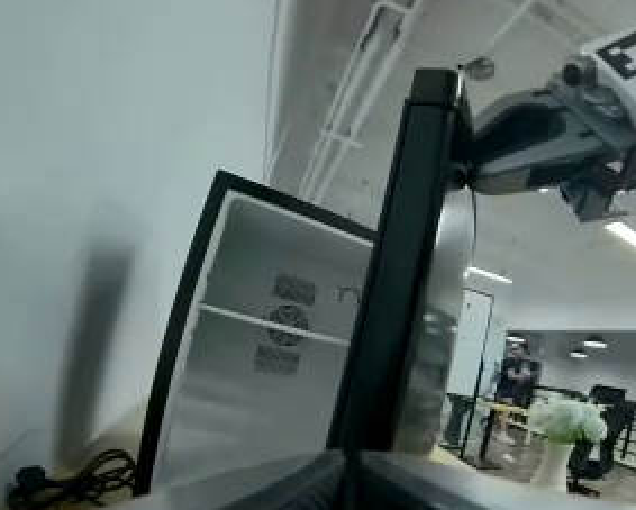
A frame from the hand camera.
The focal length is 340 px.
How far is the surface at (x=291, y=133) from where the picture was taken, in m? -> It's 3.682 m away.
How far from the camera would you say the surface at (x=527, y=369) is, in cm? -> Its depth is about 448.2 cm.
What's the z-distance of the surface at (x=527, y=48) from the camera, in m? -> About 2.372 m.
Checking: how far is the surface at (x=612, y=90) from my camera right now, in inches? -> 7.3 in, roughly.
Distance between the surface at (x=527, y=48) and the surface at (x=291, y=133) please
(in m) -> My estimate is 2.455 m.
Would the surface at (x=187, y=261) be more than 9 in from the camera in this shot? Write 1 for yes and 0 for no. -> 1
